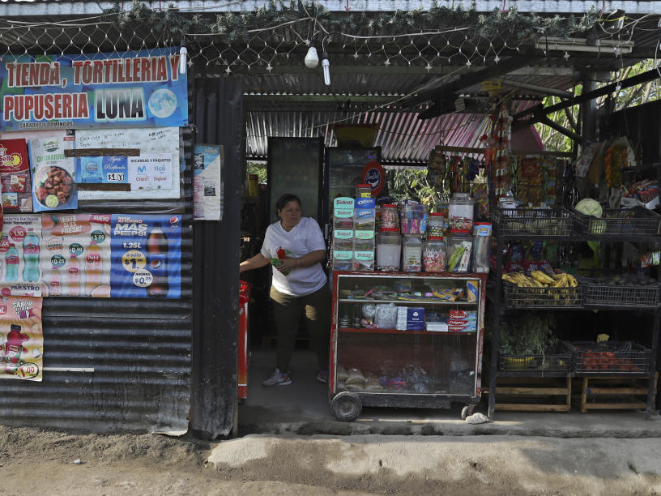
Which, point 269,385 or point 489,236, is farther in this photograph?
point 269,385

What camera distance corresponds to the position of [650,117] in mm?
5064

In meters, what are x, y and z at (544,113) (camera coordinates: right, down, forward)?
(2.81, -1.77, 7.06)

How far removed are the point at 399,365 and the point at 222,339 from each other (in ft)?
5.29

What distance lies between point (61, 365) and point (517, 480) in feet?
12.2

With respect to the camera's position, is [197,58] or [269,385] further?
[269,385]

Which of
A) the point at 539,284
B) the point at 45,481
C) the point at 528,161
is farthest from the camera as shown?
the point at 528,161

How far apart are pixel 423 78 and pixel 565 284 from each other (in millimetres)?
3128

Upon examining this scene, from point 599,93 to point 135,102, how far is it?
14.9 ft

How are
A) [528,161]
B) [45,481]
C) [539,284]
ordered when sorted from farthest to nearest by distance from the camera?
[528,161], [539,284], [45,481]

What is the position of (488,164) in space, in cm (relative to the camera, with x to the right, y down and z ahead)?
(189, -99, 644)

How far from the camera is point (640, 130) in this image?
5256 mm

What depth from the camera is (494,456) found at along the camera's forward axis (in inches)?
165

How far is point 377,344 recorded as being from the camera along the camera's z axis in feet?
15.9

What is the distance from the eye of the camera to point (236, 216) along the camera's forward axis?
171 inches

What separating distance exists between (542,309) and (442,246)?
1211mm

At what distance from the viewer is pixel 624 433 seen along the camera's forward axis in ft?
14.9

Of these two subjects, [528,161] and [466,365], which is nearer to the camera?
[466,365]

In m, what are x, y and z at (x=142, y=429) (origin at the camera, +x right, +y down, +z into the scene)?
(-1.54, 1.49, 4.45)

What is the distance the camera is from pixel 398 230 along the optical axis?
4.66 metres

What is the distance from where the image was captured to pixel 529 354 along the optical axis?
4.70 m

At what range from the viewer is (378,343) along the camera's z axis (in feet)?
15.9

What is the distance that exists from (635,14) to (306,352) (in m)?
4.92
